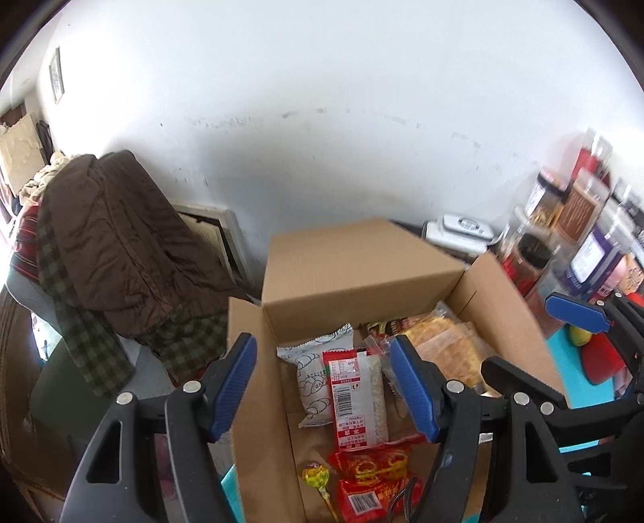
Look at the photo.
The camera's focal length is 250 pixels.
Q1. Determine whether the surface at [519, 383] is positioned at a distance of less than 40 millimetres from the camera.
A1. no

Q2. Determine whether the surface at [427, 336] is positioned at a distance of less than 300 millimetres from the camera.
A2. yes

Q3. Determine whether the surface at [202, 345] is positioned at a distance of less than 440 millimetres from the camera.
A3. no

